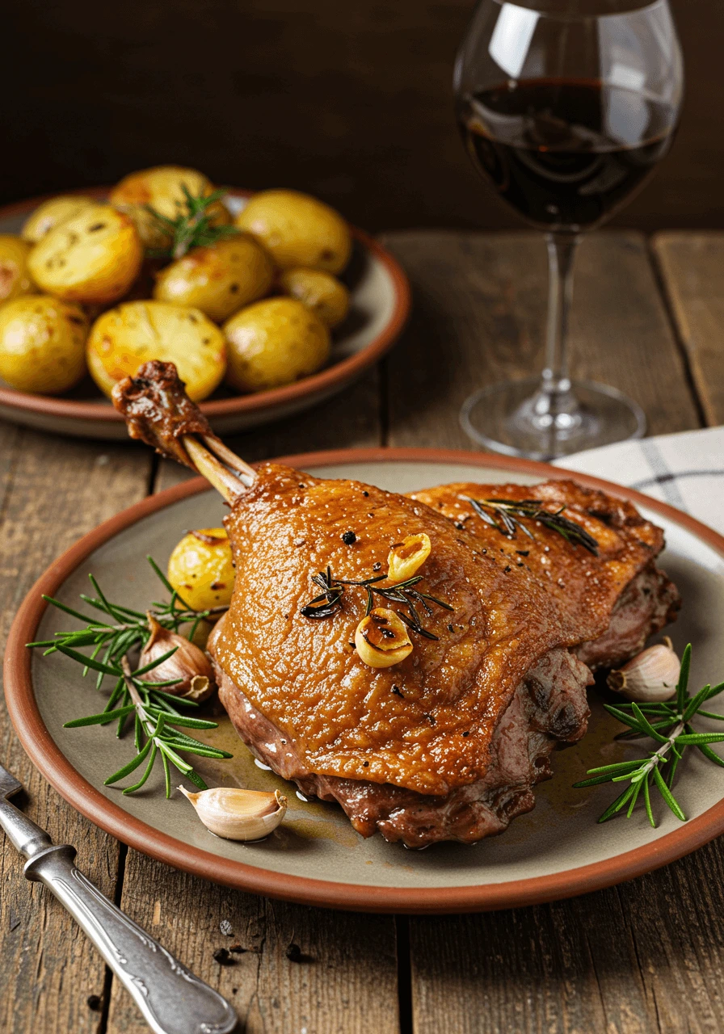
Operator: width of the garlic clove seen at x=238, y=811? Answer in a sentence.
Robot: The breadth of the garlic clove seen at x=238, y=811 is about 1.5 cm.
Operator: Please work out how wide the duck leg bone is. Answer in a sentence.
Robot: The width across the duck leg bone works out to 2.0 cm.
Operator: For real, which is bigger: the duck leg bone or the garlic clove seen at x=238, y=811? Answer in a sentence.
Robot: The bigger of the two, the duck leg bone or the garlic clove seen at x=238, y=811, is the duck leg bone.
